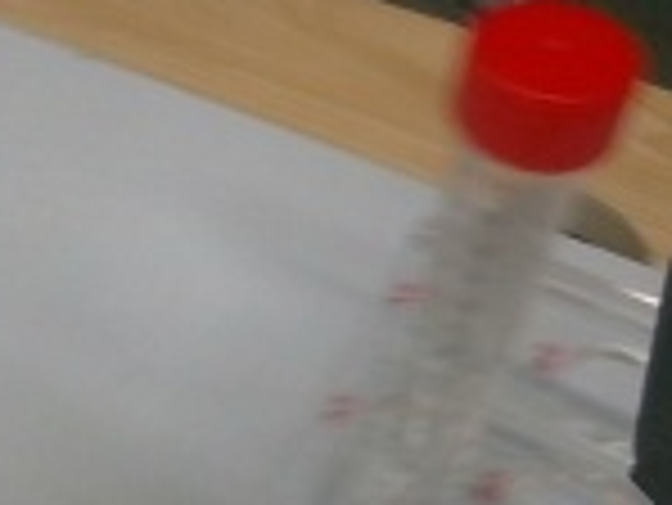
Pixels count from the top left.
How much more depth does point <20, 308> have than point <593, 114>?
Answer: Approximately 12.1 cm
Give the 3D distance separating point <345, 480> and point <340, 268>.
Answer: Approximately 6.1 cm
I need to know: is point <345, 480> nearer the camera than point <642, 114> is? Return a boolean.
Answer: True
Guess how far point <65, 191> is from the lens.
Answer: Approximately 26.6 cm
Depth to point <575, 114>, please.
Answer: Approximately 11.7 cm
How far off is point <340, 268> from whoever took this picture?
Answer: Approximately 25.9 cm
Measure the straight-line distance from point <593, 114> to point <20, 308>.
Answer: Approximately 16.5 cm
I'd like to know the distance between point <65, 191> and point <642, 114>.
Answer: Approximately 19.0 cm
